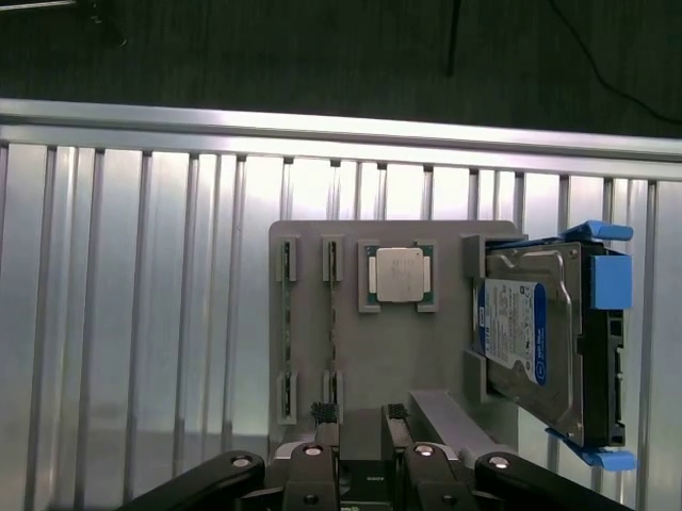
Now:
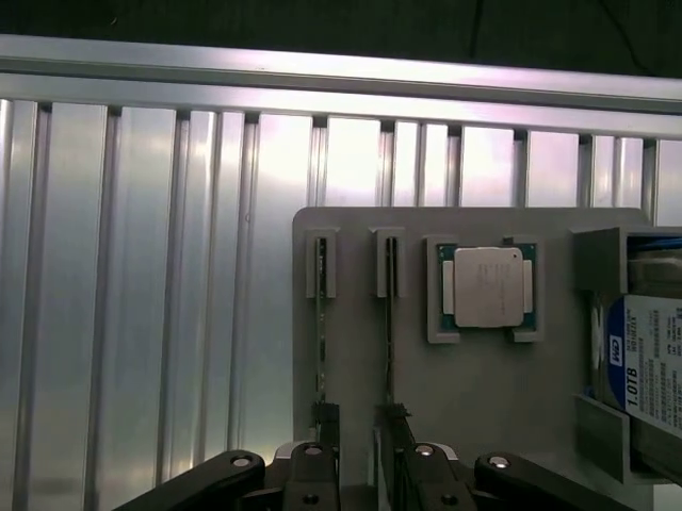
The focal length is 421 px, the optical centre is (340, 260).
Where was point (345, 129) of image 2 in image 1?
[306, 166]
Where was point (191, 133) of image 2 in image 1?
[199, 170]
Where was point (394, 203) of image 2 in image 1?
[339, 217]
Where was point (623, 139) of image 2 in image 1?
[501, 172]
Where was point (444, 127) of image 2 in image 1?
[375, 164]
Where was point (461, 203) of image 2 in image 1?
[387, 217]
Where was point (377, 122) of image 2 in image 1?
[328, 161]
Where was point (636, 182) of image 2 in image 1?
[510, 202]
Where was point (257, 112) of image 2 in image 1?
[245, 155]
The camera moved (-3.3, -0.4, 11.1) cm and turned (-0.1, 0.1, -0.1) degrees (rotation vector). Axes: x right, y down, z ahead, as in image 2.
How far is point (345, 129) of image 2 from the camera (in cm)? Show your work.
In image 1: (306, 166)
Lens distortion: small
Corrected for the turn = (306, 166) rotated by (0.1, -0.1, 0.1) degrees = (305, 165)
Disparity in x = 305 - 345 = -40 px
Pixels from centre = 305 - 340 = -35 px
Depth = (focal length * move right - pixels from centre * move ahead) / disparity = (421 * (-3.3) - (-35) * 11.1) / (-40) = (-1389.3 - (-388.5)) / (-40) = -1000.8 / (-40) = 25.0 cm
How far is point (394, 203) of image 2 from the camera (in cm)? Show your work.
In image 1: (339, 217)
Lens distortion: small
Corrected for the turn = (339, 217) rotated by (0.1, -0.1, 0.1) degrees = (338, 216)
Disparity in x = 338 - 394 = -56 px
Pixels from centre = 338 - 340 = -2 px
Depth = (focal length * move right - pixels from centre * move ahead) / disparity = (421 * (-3.3) - (-2) * 11.1) / (-56) = (-1389.3 - (-22.2)) / (-56) = -1367.1 / (-56) = 24.4 cm
